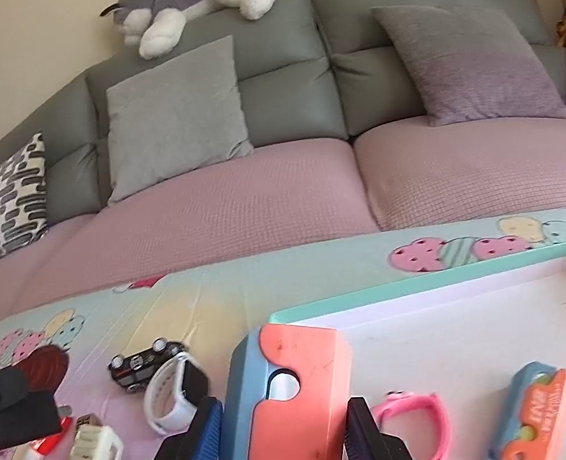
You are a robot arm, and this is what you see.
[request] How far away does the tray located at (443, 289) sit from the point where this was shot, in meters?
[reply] ~0.244 meters.
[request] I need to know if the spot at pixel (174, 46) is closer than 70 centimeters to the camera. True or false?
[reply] False.
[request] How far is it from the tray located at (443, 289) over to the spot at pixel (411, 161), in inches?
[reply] ~14.1 inches.
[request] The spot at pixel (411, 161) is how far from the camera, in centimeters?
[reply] ~55.1 centimeters.
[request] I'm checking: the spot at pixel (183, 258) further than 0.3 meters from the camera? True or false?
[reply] True.
